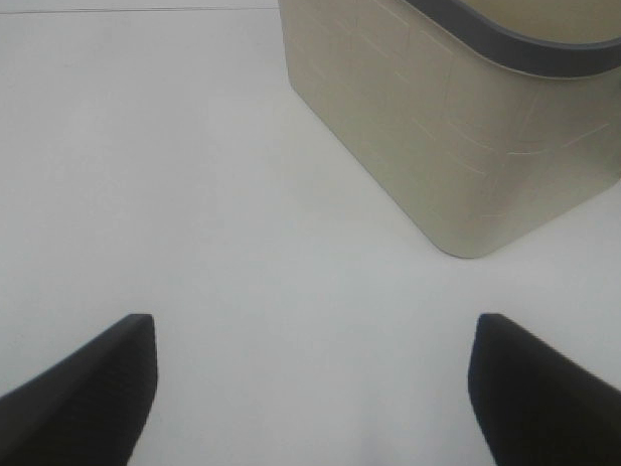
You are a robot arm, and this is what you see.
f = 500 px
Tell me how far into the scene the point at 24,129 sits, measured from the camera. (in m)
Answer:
About 0.540 m
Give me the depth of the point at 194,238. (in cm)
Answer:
About 44.8 cm
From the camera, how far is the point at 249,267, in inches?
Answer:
About 16.8 in
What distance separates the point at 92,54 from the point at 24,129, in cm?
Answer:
About 14.2 cm
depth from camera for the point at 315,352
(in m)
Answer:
About 0.380 m
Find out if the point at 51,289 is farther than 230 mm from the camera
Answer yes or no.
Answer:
Yes
